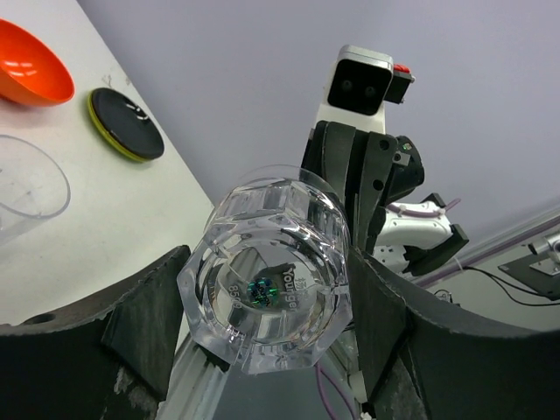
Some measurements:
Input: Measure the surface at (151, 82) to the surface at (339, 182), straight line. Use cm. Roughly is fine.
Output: 72 cm.
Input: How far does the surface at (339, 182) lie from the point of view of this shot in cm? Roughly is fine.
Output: 23 cm.
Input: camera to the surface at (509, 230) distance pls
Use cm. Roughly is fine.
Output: 79 cm.
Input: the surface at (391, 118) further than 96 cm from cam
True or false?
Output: False.
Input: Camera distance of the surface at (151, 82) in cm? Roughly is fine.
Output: 79 cm.
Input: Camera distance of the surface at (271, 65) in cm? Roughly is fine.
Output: 75 cm.
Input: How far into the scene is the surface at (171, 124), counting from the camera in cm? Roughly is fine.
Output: 81 cm.
